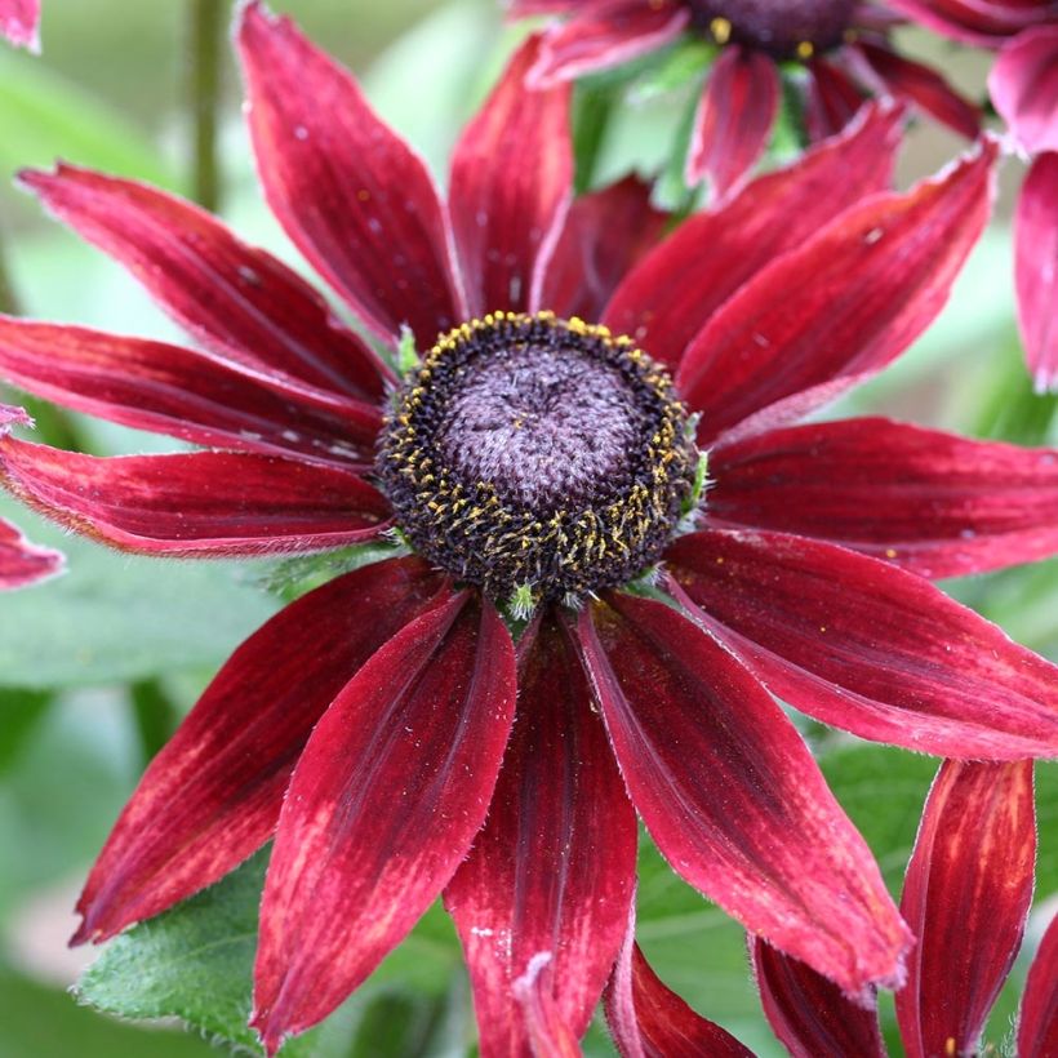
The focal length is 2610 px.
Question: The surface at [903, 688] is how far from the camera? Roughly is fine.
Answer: The surface at [903, 688] sits about 16cm away.

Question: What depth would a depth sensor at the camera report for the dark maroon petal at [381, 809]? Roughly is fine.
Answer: 15cm.

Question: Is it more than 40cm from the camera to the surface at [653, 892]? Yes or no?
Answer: No.

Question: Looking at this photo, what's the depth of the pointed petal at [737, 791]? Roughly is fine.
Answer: Looks like 16cm.

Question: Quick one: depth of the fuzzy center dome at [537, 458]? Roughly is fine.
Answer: It's 17cm away.

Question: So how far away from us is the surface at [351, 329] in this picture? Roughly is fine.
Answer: Roughly 18cm.

